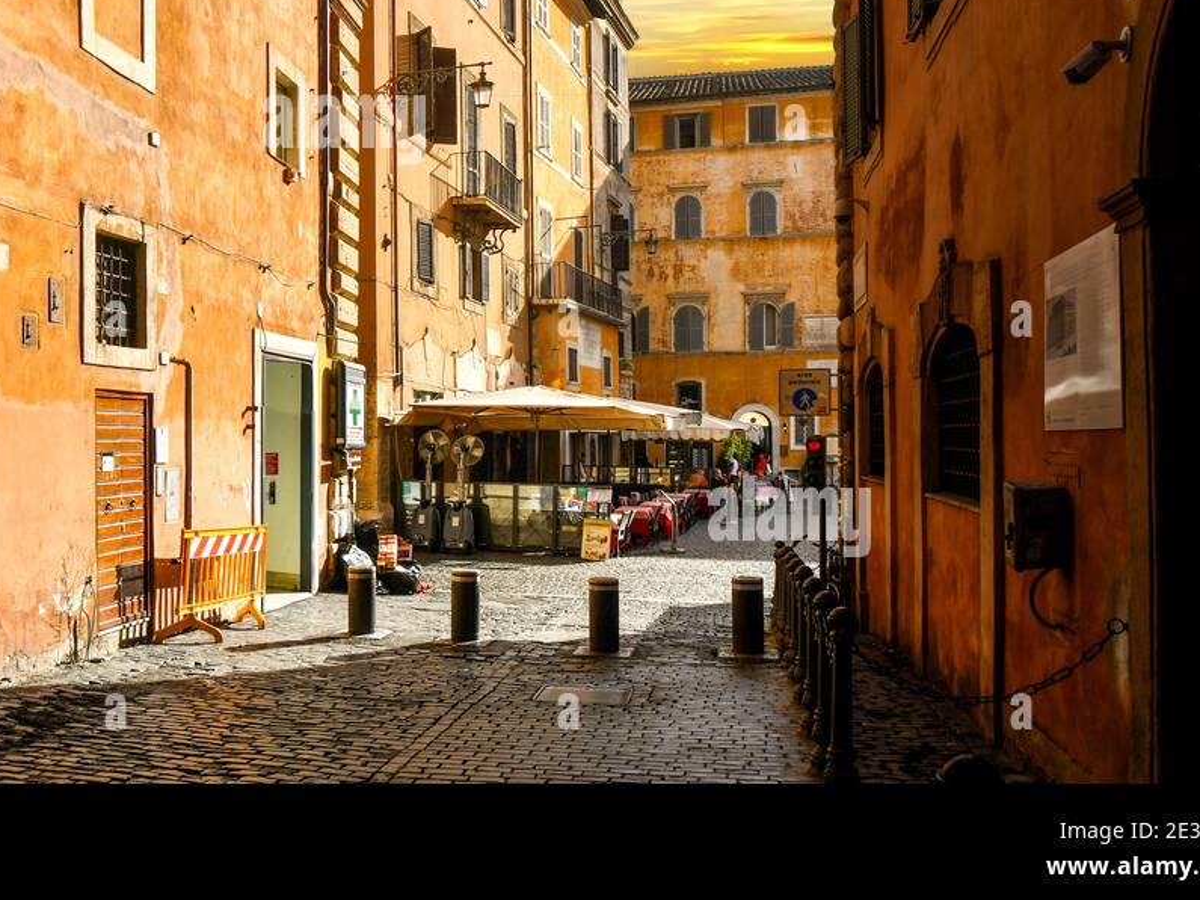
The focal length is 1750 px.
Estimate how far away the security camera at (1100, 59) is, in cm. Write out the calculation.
Opposite edges: (1062, 75), (1134, 35)
Physical size: about 31.8 cm
Apparent size = sqrt((1134 - 1062)^2 + (75 - 35)^2) = 82 px
Distance = focal length * physical size / apparent size = 1750 * 31.8 / 82 = 678.7 cm
